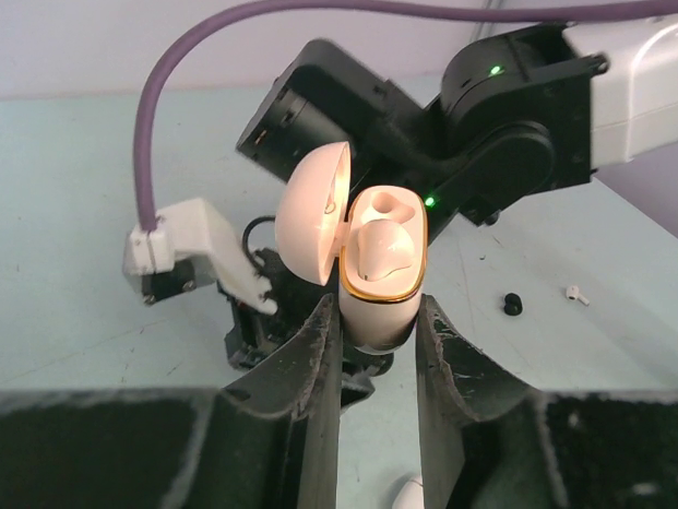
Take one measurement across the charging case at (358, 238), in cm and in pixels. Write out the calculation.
Real span ≈ 5.0 cm
Opposite edges: (297, 166), (417, 308)
Span in pixels = sqrt((417 - 297)^2 + (308 - 166)^2) = 186 px
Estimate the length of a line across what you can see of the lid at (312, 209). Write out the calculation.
Real span ≈ 1.6 cm
Opposite edges: (279, 203), (343, 215)
Span in pixels = sqrt((343 - 279)^2 + (215 - 203)^2) = 65 px
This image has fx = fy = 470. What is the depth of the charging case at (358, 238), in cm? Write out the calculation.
Depth = focal length * real span / span in pixels = 470 * 5.0 / 186 = 12.6 cm
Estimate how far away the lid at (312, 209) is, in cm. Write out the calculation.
Depth = focal length * real span / span in pixels = 470 * 1.6 / 65 = 11.6 cm
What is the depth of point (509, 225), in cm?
64.1
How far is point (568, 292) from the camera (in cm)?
56.6
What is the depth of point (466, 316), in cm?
49.9
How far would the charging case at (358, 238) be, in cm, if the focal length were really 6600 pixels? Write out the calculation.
Depth = focal length * real span / span in pixels = 6600 * 5.0 / 186 = 177.4 cm
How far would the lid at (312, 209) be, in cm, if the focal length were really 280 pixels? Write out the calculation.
Depth = focal length * real span / span in pixels = 280 * 1.6 / 65 = 6.9 cm
